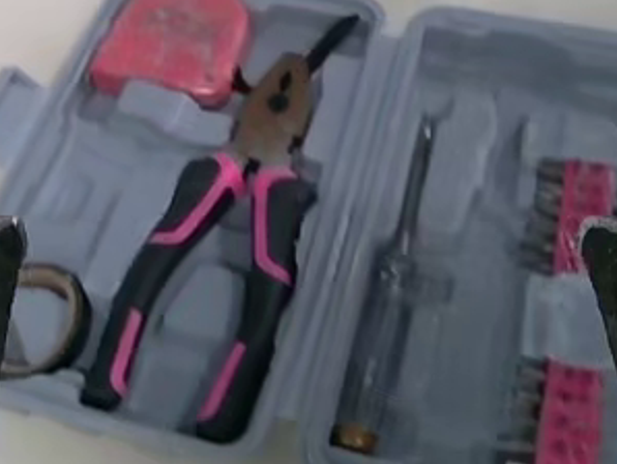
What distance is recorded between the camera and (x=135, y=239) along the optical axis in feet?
0.96

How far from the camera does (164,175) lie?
1.004 ft

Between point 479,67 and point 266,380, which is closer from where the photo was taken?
point 266,380

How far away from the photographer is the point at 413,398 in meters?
0.27

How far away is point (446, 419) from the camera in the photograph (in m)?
0.27

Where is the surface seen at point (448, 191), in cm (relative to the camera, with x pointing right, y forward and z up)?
(5.0, 29.9, 1.5)

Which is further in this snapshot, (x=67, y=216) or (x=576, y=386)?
(x=67, y=216)

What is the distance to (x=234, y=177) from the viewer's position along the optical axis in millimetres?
297

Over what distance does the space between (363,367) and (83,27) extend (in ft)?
0.67

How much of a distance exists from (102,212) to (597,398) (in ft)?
0.59

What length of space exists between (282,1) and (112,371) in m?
0.17

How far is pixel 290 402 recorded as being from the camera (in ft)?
0.85

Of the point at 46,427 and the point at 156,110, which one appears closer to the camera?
the point at 46,427

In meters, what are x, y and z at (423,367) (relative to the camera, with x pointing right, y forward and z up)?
(0.037, 0.273, -0.044)

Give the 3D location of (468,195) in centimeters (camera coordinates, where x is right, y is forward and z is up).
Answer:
(5.7, 29.9, 1.4)

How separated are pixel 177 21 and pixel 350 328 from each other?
15.0cm

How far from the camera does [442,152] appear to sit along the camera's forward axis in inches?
12.10

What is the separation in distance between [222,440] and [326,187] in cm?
9.8

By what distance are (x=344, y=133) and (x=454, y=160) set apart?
4.2 cm

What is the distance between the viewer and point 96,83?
0.33 meters

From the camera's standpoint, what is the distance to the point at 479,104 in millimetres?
319
